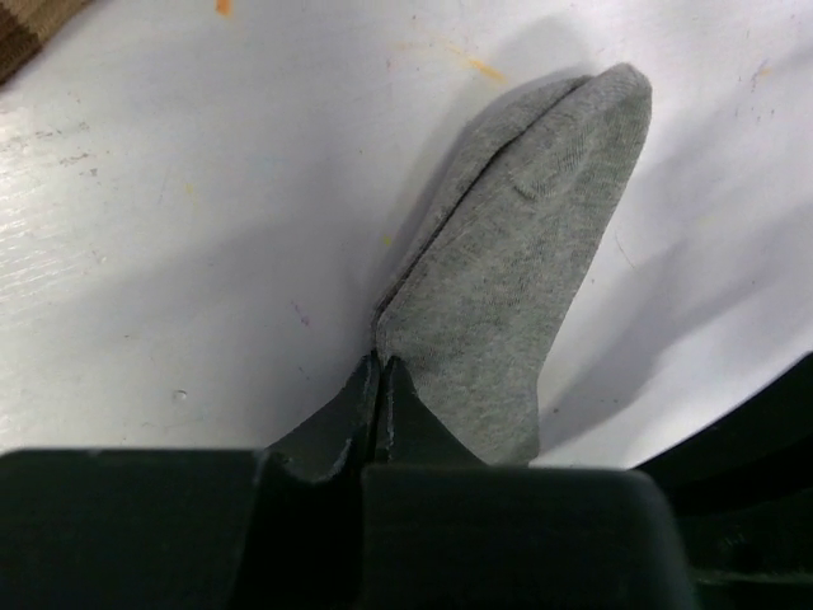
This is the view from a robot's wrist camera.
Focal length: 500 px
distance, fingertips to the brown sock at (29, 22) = 11.0cm
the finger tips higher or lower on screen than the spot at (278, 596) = higher
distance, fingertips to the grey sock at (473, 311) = 3.3cm
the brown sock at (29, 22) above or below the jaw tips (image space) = above
